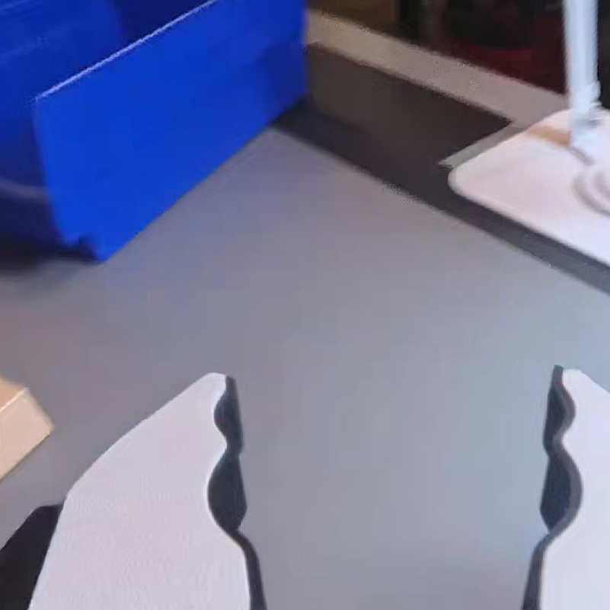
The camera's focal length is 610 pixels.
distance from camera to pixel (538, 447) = 25.7 cm
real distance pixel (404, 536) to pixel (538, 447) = 7.6 cm
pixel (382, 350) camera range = 32.0 cm
